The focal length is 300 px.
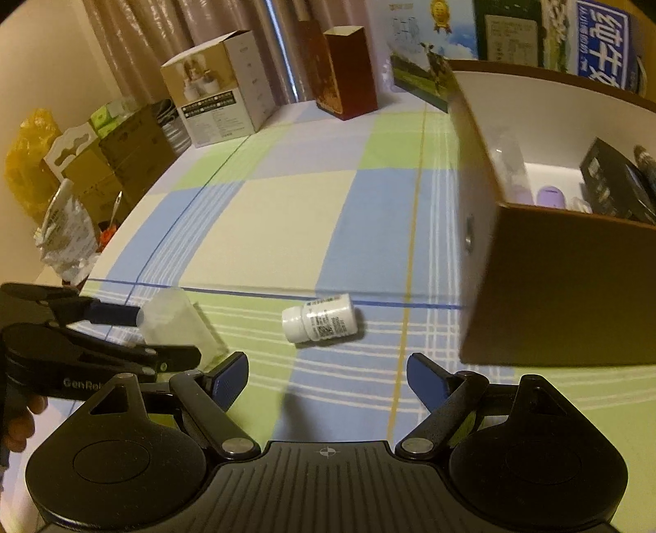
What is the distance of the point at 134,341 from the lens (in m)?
0.249

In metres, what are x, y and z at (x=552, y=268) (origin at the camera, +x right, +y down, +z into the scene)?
(0.087, -0.006, 0.095)

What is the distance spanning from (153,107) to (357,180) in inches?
53.40

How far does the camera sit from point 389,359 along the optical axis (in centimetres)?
19.0

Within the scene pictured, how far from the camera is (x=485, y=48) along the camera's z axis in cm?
24.5

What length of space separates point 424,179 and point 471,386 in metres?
0.261

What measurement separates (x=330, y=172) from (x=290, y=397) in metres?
0.251

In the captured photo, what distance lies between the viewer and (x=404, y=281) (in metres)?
0.224

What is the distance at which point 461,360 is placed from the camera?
17.4 cm

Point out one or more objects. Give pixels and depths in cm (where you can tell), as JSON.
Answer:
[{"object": "open brown cardboard box", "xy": [553, 278], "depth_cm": 9.9}, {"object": "dark red box", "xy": [349, 74], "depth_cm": 37.3}, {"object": "white product box", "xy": [218, 98], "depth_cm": 41.8}, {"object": "black box", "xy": [615, 184]}, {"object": "white pill bottle", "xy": [323, 323], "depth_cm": 19.5}]

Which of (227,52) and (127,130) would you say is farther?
(127,130)

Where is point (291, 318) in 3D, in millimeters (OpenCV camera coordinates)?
(-23, 23, 200)

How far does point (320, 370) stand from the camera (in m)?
0.196

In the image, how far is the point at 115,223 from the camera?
0.898 metres

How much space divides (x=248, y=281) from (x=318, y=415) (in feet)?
0.440

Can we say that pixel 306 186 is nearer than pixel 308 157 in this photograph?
Yes

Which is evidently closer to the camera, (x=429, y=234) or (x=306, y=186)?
(x=429, y=234)

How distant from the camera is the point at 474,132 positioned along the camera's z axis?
0.121m
